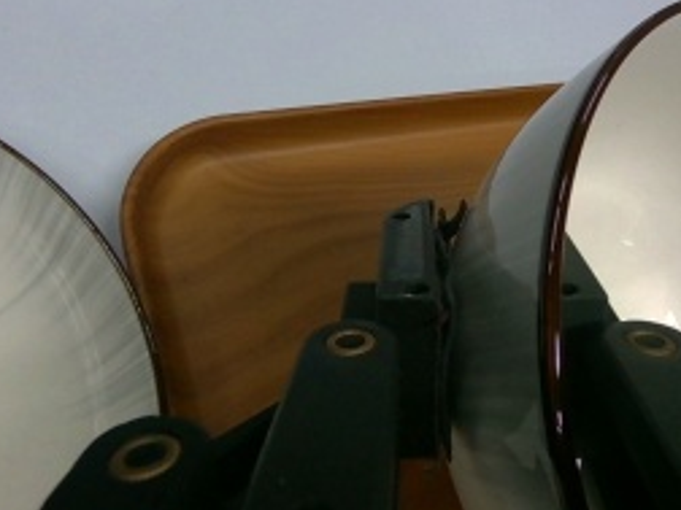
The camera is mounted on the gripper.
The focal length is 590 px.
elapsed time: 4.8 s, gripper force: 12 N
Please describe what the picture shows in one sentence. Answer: A dark gripper has its fingers on either side of the wall of a grey bowl with a brown rim, with a brown wood-grain tray behind it and part of a pale round dish at the left.
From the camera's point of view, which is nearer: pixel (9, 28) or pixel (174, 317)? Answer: Should be pixel (174, 317).
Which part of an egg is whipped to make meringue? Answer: The egg white
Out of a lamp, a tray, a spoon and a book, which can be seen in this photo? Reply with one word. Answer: Tray
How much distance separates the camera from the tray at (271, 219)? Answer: That's 180 mm.
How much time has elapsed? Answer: 4.8 seconds
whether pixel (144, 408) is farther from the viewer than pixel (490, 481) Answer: Yes
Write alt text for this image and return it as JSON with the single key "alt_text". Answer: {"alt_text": "A dark robot gripper holding the side of a glazed bowl above a pale surface"}
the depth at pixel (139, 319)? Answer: 134 mm, roughly.
